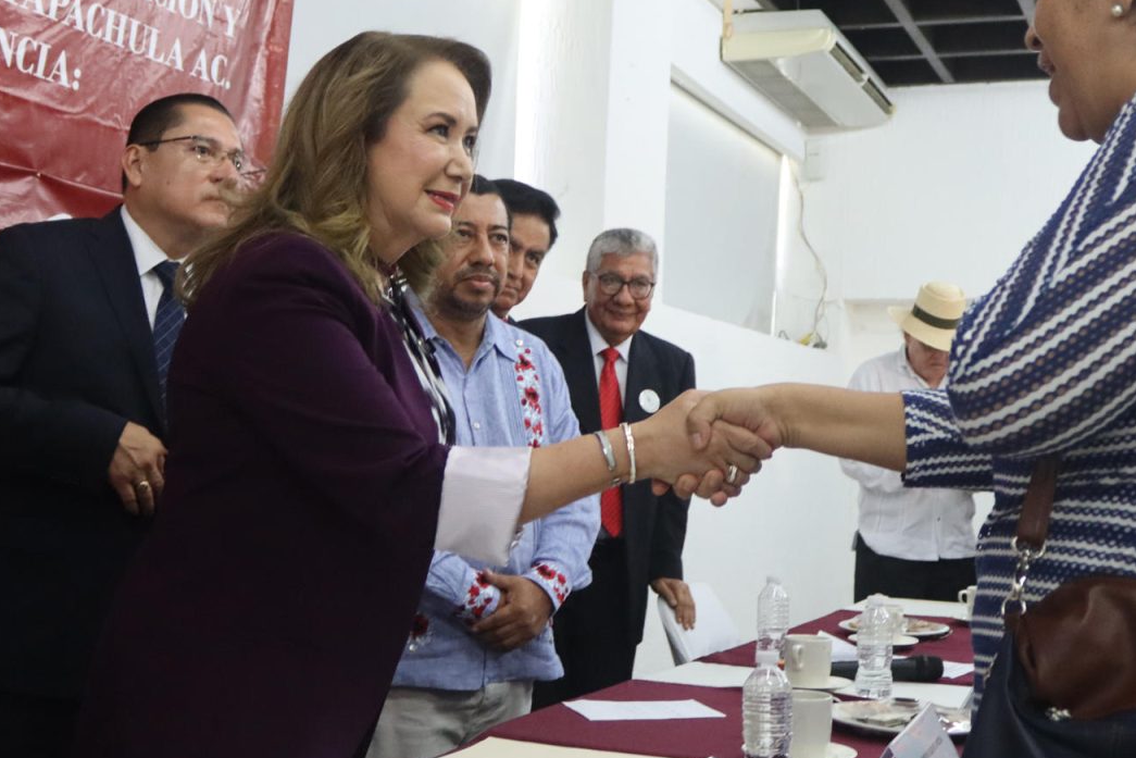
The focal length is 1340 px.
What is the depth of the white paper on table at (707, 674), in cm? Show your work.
Edges: (652, 673), (745, 683)
Real size: about 17.2 cm
Apparent size = sqrt((745 - 652)^2 + (683 - 673)^2) = 94 px
Depth = focal length * real size / apparent size = 1340 * 17.2 / 94 = 245.2 cm
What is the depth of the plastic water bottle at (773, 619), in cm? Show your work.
Edges: (773, 576), (773, 650)
Real size: about 13.9 cm
Apparent size = 650 - 576 = 74 px
Depth = focal length * real size / apparent size = 1340 * 13.9 / 74 = 251.7 cm
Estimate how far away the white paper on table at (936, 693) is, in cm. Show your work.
Edges: (892, 692), (971, 697)
Real size: about 14.2 cm
Apparent size = sqrt((971 - 892)^2 + (697 - 692)^2) = 79 px
Depth = focal length * real size / apparent size = 1340 * 14.2 / 79 = 240.9 cm
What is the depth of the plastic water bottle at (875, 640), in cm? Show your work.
Edges: (878, 594), (871, 700)
Real size: about 18.5 cm
Apparent size = sqrt((878 - 871)^2 + (700 - 594)^2) = 106 px
Depth = focal length * real size / apparent size = 1340 * 18.5 / 106 = 233.9 cm
